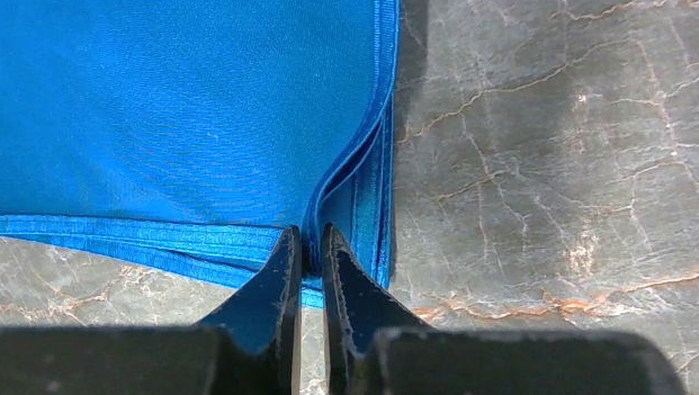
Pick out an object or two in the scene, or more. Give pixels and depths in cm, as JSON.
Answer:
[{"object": "cloth", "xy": [127, 59], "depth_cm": 17.4}]

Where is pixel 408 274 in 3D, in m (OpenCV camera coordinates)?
(0.020, 0.026, 0.171)

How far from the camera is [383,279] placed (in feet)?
0.56

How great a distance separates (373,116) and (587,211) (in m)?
0.07

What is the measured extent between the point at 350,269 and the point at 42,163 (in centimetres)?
17.3

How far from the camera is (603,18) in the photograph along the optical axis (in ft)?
0.40

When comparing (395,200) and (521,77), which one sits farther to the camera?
(395,200)

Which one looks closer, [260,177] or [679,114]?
[679,114]

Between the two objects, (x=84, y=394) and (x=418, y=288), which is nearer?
(x=84, y=394)

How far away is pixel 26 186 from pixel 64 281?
54 millimetres

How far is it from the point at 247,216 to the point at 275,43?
65mm

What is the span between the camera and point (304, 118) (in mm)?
162

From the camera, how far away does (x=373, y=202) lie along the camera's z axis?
0.16m

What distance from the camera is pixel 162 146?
18.4cm

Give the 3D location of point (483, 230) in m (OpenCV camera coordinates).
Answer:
(0.042, 0.010, 0.156)

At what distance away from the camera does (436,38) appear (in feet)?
0.45

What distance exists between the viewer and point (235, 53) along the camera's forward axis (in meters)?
0.16

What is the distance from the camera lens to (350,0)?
0.14 metres
